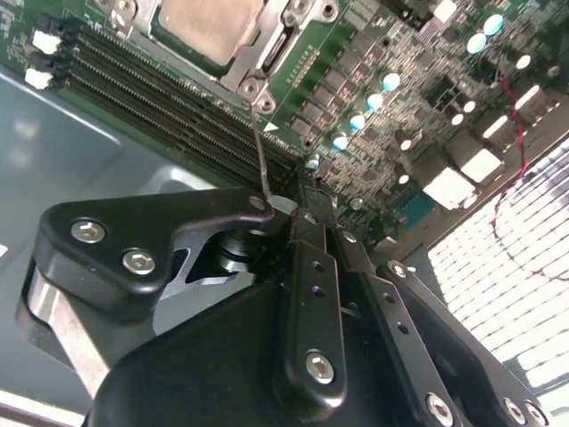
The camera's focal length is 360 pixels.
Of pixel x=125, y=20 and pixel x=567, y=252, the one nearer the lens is pixel x=567, y=252.
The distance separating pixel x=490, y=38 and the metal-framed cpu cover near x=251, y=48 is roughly 116 mm.
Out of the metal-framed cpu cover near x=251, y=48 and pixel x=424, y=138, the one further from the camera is pixel x=424, y=138.
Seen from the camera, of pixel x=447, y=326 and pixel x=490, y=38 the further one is pixel x=490, y=38.
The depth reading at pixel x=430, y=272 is 191 mm.
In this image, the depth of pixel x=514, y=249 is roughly 153 mm.
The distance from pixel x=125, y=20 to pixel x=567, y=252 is 219 mm.
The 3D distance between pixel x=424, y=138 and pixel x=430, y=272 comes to 75 mm.
